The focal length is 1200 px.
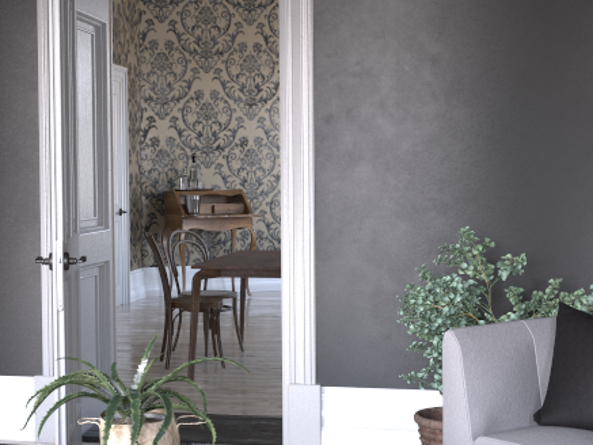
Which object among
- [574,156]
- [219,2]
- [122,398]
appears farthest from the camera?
[219,2]

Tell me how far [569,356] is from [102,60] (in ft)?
10.9

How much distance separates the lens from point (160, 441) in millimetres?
2814

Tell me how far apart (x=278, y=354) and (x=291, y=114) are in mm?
3624

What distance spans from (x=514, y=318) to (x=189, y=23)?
9516 millimetres

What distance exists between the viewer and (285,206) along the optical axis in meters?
5.84

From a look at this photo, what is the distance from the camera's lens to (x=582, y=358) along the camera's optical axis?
422cm

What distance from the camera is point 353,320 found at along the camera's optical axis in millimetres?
5815

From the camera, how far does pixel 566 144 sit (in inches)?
222

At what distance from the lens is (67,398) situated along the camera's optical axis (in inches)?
108

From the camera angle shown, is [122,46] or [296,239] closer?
[296,239]

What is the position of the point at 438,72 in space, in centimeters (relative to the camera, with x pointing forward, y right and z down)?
(571, 65, -70)

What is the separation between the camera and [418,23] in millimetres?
5715

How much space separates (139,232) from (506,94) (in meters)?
8.26

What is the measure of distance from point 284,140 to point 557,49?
130 cm

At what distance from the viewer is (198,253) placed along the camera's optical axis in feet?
45.6

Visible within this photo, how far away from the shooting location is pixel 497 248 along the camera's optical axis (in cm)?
571

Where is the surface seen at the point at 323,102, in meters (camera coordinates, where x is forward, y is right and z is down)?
(5.79, 0.12, -0.57)

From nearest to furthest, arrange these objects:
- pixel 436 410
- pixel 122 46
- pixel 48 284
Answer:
pixel 436 410 < pixel 48 284 < pixel 122 46

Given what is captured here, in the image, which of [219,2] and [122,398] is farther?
[219,2]

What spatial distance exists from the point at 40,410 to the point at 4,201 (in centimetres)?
108

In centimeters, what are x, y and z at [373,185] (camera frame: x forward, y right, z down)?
(578, 36, -18)
